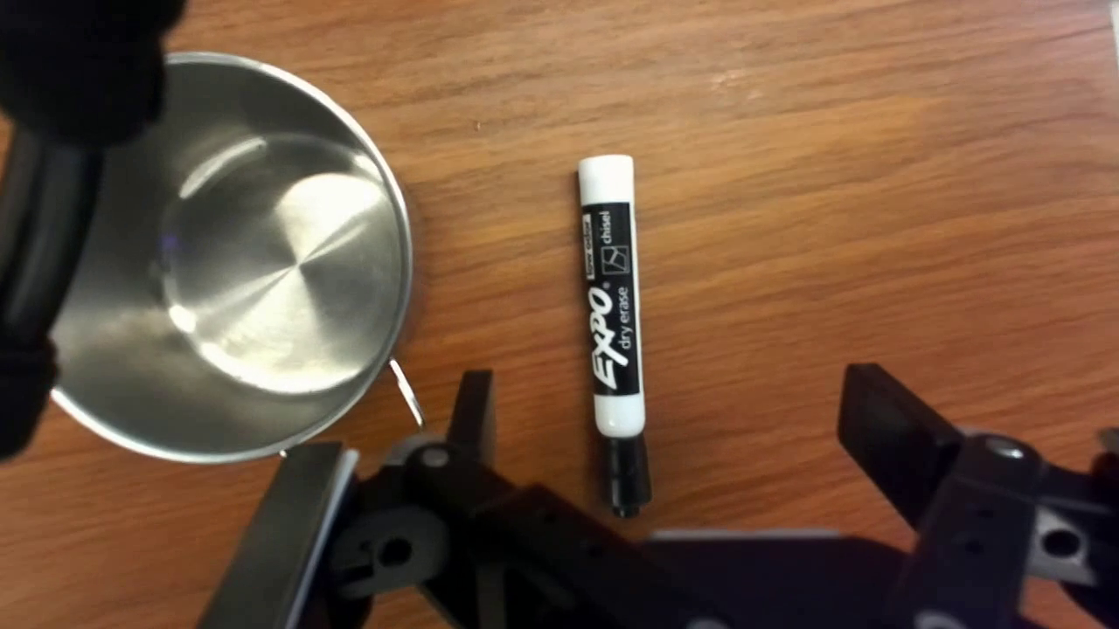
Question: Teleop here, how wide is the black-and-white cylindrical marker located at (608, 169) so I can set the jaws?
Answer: around 1.7 cm

